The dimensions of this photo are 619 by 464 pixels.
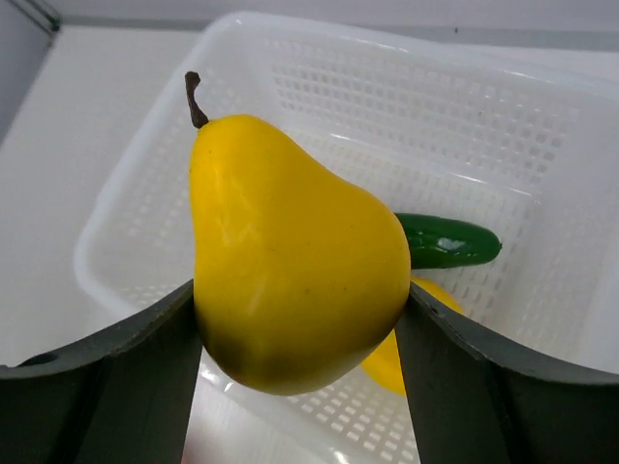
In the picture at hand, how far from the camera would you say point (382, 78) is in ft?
0.97

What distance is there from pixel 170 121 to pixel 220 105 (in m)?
0.05

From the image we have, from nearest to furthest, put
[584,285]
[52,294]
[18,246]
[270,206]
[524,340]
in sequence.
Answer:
[270,206] < [584,285] < [524,340] < [52,294] < [18,246]

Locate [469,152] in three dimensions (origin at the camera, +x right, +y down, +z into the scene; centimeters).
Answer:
(13.0, -6.4, 31.0)

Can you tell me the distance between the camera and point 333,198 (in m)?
0.11

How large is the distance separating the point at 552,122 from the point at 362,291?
0.23 meters

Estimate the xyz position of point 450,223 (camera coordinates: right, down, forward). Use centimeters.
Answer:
(10.6, -0.7, 28.7)

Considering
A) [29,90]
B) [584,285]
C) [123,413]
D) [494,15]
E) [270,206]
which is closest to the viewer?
[123,413]

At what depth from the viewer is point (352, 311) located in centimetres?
10.3

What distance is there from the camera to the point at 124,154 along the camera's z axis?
0.31m

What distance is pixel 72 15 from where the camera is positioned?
1.892 ft

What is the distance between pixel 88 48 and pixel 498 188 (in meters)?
0.57

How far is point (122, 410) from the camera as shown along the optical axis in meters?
0.08

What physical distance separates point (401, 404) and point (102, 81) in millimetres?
529

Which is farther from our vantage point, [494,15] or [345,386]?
[494,15]

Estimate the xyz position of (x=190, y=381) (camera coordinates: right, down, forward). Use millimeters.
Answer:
(-38, 48, 121)

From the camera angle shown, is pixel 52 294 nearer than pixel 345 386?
No

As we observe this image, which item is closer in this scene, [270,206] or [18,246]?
[270,206]

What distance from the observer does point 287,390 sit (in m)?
0.11

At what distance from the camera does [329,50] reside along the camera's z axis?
0.981 ft

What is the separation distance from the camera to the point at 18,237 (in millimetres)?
465

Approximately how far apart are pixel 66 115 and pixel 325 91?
0.38m

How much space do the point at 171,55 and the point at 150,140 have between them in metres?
0.23
